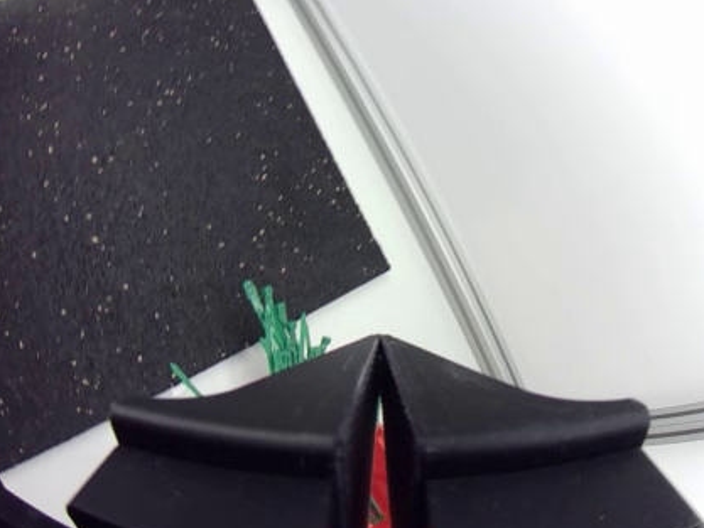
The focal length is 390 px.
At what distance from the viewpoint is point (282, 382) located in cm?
6.6

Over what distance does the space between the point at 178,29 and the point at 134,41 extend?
2.74 inches

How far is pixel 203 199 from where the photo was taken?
0.40 m

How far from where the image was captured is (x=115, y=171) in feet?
1.16

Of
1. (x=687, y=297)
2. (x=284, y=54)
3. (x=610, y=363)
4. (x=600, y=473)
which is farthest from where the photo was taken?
(x=284, y=54)

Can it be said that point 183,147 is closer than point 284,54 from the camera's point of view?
Yes

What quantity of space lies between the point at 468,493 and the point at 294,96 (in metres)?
0.55

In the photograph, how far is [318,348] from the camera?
0.35m

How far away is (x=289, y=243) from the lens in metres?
0.45

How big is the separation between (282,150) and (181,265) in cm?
20.0

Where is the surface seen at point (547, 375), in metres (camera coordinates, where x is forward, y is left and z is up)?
(0.536, -0.307, -0.182)

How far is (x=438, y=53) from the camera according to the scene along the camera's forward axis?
1.548 ft

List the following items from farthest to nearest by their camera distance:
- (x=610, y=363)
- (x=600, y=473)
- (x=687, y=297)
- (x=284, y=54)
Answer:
(x=284, y=54)
(x=610, y=363)
(x=687, y=297)
(x=600, y=473)

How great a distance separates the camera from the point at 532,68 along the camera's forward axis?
1.262ft

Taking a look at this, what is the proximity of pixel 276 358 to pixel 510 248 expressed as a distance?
36.0cm

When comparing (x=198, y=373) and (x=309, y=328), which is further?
(x=309, y=328)

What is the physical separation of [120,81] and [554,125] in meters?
0.54

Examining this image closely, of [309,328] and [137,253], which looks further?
[309,328]

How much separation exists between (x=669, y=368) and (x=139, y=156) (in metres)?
0.71

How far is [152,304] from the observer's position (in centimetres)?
34.8

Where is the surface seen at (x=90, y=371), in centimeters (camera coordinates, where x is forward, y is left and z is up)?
(29.5, 25.2, -10.6)

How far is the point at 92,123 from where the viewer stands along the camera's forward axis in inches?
13.58

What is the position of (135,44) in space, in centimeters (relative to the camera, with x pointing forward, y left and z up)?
(39.0, 29.6, 28.3)
